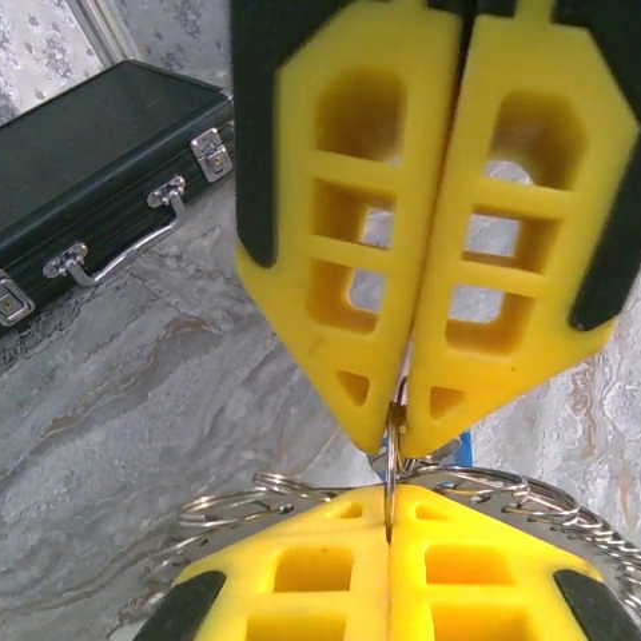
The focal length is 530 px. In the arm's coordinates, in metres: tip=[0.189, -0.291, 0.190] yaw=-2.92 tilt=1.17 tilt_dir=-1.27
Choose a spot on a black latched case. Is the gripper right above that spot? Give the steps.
Black latched case: at (66, 192)
Where the gripper would land: (386, 518)
Error right in the picture ~ -0.259 m
Error up in the picture ~ 0.291 m
Picture right, in the arm's axes = (cos(yaw), sin(yaw)) = (cos(-2.92), sin(-2.92)) = (-0.976, -0.220)
Picture up, in the arm's axes = (-sin(yaw), cos(yaw)) = (0.220, -0.976)
Move = error right * picture right + error up * picture up = -0.259 * (-0.976, -0.220) + 0.291 * (0.220, -0.976) = (0.317, -0.227) m
New position = tip + move = (0.189, -0.291) + (0.317, -0.227) = (0.506, -0.518) m
Distance to move = sqrt(0.317**2 + (-0.227)**2) = 0.390 m
Lined up (within 0.02 m)? 0.390 >= 0.02, so no
